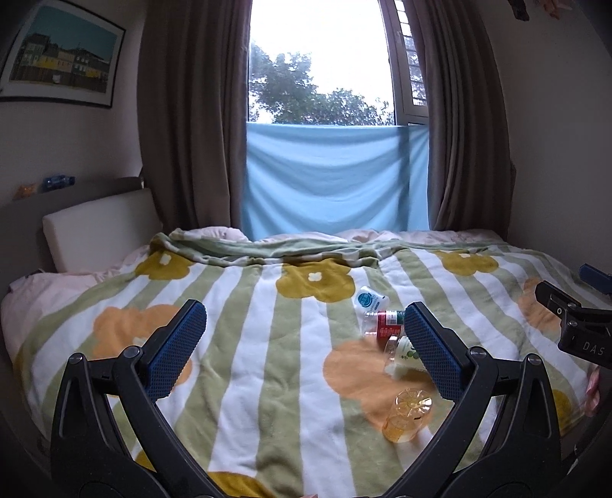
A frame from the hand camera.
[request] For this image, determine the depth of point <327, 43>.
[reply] around 103.2 centimetres
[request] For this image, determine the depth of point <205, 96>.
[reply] around 88.2 centimetres
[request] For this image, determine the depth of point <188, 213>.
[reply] around 108.0 centimetres
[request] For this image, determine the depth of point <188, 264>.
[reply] around 74.8 centimetres
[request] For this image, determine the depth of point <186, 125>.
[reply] around 94.5 centimetres
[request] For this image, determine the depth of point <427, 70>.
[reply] around 91.5 centimetres
